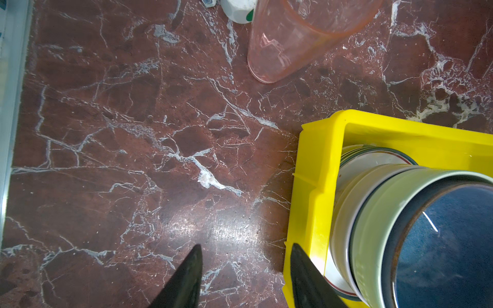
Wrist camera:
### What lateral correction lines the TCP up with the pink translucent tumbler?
That's 3.4 cm right.

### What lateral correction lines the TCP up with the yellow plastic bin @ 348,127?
That's 10.8 cm right.

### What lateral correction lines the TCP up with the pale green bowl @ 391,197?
That's 12.8 cm right.

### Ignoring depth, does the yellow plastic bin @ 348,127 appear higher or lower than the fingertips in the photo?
In the photo, the yellow plastic bin @ 348,127 appears higher than the fingertips.

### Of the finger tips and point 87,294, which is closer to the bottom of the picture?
Point 87,294 is closer to the bottom edge than the finger tips.

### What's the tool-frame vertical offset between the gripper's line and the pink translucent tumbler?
Moving 10.5 cm up aligns it.

